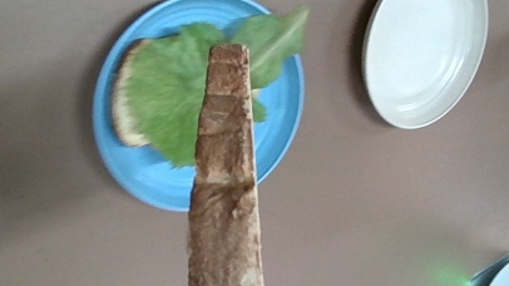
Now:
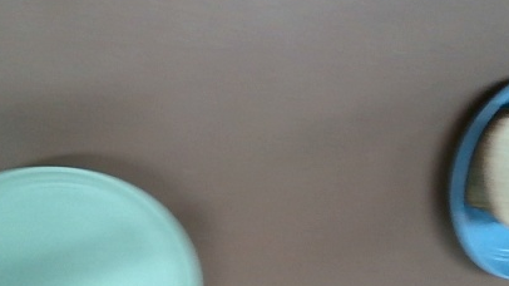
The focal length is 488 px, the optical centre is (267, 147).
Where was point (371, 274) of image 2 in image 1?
[22, 201]
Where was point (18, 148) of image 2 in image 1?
out of view
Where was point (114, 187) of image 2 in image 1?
out of view
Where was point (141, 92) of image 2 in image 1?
out of view
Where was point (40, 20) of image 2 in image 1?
out of view
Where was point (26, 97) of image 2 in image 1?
out of view
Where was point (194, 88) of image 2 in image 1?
out of view
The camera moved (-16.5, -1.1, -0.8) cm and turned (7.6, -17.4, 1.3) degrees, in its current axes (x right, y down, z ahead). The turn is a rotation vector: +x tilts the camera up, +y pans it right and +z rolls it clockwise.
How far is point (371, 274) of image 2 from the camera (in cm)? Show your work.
Match in image 1: (22, 201)
Lens distortion: small
Corrected for the turn = (22, 201) rotated by (-7.6, 17.4, -1.3) degrees = (186, 263)
Shift in x = 186 - 371 = -185 px
Pixels from centre = 186 - 267 = -81 px
Depth = (focal length * move right - pixels from centre * move ahead) / shift = (488 * (-16.5) - (-81) * (-0.8)) / (-185) = (-8052 - 64.8) / (-185) = -8116.8 / (-185) = 43.9 cm
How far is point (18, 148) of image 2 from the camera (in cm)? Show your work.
Match in image 1: out of view, so can't triangulate
Depth by eye: about 33.1 cm
